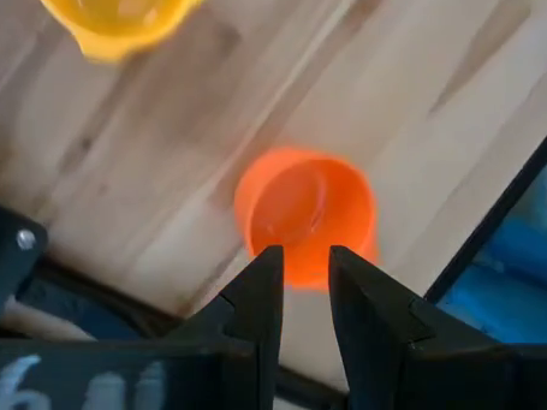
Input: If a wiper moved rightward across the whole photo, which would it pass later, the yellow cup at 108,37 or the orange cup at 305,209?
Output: the orange cup
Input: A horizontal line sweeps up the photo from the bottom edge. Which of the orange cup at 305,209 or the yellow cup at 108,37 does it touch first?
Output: the orange cup
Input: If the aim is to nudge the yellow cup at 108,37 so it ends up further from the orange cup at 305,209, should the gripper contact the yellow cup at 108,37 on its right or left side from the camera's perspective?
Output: right
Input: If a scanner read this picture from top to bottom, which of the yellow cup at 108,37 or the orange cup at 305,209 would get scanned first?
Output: the yellow cup
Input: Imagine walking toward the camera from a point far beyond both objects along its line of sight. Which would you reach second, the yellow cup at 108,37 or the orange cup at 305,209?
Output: the yellow cup
